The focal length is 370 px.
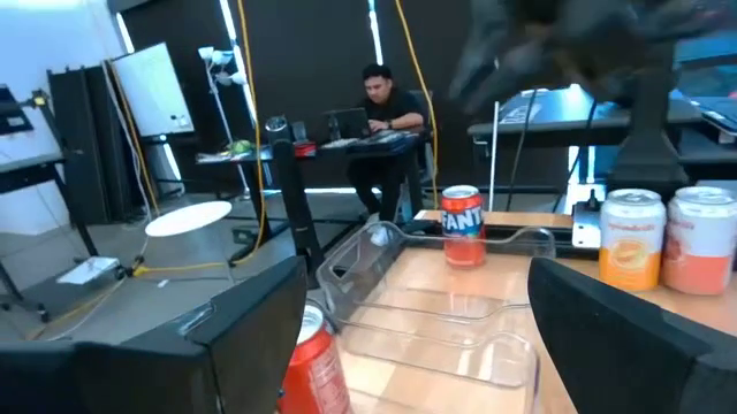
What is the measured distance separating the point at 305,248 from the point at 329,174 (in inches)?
59.57

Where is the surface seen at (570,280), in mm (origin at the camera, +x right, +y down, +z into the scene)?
(46, 16, 86)

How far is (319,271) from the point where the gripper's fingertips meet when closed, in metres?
0.346

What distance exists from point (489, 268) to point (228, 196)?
400.7 centimetres

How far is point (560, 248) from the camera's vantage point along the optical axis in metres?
0.579

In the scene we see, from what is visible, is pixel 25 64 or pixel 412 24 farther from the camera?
pixel 25 64

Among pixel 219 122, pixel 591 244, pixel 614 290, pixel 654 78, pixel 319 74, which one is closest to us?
pixel 614 290

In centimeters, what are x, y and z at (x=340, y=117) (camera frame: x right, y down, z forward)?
(-19.6, -57.3, 230.5)

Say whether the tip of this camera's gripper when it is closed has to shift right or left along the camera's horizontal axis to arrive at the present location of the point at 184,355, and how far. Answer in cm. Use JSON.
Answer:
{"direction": "left", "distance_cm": 3.8}

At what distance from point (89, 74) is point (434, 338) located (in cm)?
478.2

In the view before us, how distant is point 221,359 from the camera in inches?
2.48

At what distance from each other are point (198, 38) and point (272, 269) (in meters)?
4.443

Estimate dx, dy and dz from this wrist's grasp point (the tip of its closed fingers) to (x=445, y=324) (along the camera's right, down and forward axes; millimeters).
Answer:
(84, 128, 370)

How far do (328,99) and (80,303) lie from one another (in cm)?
245.7

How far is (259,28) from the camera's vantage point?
3400 millimetres

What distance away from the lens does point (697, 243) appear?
42.7 centimetres

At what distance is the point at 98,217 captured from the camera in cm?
401.9

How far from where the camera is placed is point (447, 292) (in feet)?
1.786

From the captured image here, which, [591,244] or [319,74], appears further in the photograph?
[319,74]

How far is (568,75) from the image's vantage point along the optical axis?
298 millimetres

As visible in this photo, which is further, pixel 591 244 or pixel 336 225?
pixel 336 225

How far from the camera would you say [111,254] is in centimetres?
321.3

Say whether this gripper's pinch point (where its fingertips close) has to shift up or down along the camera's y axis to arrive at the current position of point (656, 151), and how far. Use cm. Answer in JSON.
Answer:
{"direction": "up", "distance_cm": 9.4}

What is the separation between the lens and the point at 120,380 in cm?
4.2

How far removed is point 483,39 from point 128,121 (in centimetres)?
468.6

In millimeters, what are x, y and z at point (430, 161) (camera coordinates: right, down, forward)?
(442, -373, 2845)

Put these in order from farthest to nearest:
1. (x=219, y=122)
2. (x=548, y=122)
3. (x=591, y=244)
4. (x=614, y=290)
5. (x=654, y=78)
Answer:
(x=219, y=122) > (x=548, y=122) > (x=591, y=244) > (x=654, y=78) > (x=614, y=290)
